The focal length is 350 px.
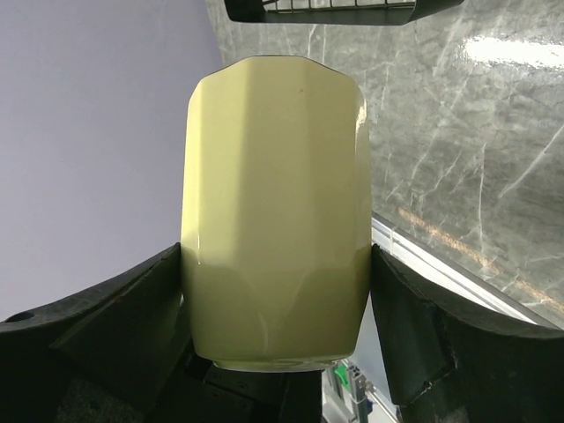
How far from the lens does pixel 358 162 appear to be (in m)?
0.130

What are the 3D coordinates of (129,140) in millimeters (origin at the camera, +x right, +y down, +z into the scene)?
(-326, -142, 703)

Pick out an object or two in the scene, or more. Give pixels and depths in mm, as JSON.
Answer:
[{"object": "pale yellow cup", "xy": [273, 211], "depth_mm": 118}]

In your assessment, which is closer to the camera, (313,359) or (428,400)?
(428,400)

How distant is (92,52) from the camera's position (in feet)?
1.994

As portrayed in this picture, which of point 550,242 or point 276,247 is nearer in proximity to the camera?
point 276,247

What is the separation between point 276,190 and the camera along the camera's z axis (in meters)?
0.119

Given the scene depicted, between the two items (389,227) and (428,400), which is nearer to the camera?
(428,400)

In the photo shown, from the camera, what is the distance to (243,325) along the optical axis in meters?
0.115

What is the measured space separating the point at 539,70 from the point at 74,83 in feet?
2.252

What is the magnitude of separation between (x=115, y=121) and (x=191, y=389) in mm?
647

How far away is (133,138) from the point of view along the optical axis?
27.78 inches

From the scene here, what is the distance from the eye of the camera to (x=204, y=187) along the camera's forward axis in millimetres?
125

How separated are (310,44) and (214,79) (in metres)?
0.335

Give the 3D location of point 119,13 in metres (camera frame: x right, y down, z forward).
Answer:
(-0.298, -0.345, 0.602)

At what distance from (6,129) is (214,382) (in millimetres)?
660

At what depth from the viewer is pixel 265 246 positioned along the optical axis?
117 mm

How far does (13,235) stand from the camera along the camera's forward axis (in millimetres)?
665
